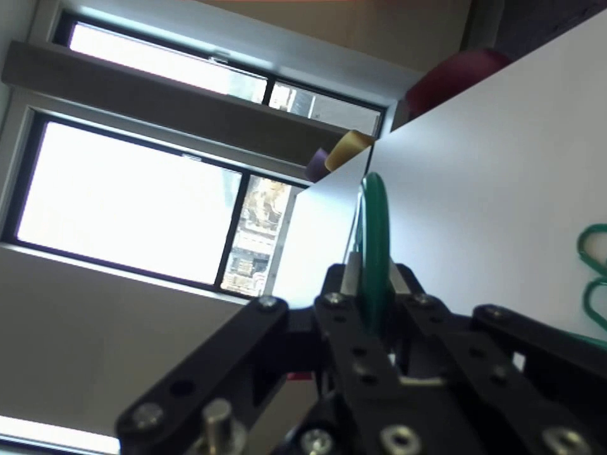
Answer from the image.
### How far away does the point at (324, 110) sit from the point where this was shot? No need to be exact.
About 13 feet

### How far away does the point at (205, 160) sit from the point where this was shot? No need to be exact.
About 12 feet

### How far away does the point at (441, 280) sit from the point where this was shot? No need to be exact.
About 3 feet

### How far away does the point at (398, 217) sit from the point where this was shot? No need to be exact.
About 4 feet

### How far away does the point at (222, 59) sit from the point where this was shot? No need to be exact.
About 12 feet

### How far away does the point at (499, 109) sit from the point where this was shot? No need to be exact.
About 3 feet

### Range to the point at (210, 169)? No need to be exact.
About 12 feet

